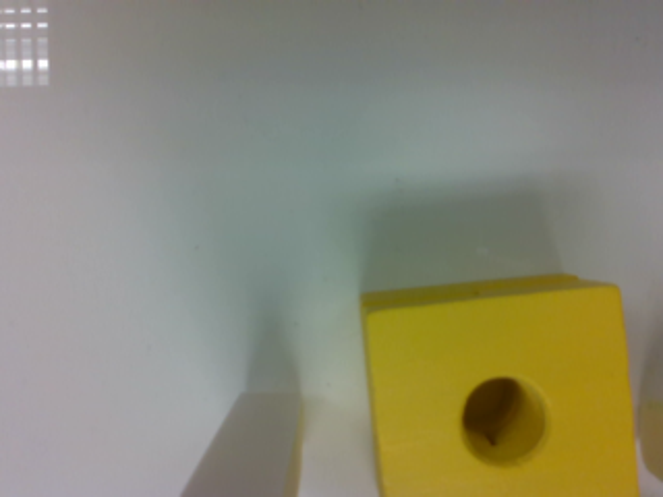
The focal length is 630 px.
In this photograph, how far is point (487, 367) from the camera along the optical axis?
12.5 cm

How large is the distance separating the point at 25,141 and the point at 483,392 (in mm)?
122

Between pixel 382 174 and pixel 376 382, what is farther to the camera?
pixel 382 174

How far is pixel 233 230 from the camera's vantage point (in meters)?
0.15

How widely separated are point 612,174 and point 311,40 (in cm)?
7.8

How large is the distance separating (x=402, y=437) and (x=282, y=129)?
0.07 m

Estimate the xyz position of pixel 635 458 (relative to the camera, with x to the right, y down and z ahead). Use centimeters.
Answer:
(5.8, 4.1, 12.4)

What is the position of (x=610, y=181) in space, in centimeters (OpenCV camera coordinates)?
(6.6, -1.6, 15.2)

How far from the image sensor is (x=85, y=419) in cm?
15.3

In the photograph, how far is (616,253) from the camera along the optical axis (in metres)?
0.15

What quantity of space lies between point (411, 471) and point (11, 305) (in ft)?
0.33

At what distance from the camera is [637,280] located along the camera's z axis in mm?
153

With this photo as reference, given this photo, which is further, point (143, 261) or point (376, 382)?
point (143, 261)

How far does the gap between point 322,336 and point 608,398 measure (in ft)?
0.21

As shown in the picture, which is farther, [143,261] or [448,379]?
[143,261]

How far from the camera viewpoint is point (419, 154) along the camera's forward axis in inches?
5.98

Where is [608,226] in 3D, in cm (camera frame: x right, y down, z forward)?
(6.5, -0.5, 15.3)

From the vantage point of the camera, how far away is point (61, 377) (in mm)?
153

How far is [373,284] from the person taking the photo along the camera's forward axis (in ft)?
0.50

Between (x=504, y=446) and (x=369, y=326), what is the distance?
0.04 meters

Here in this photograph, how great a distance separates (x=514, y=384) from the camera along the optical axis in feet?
0.45
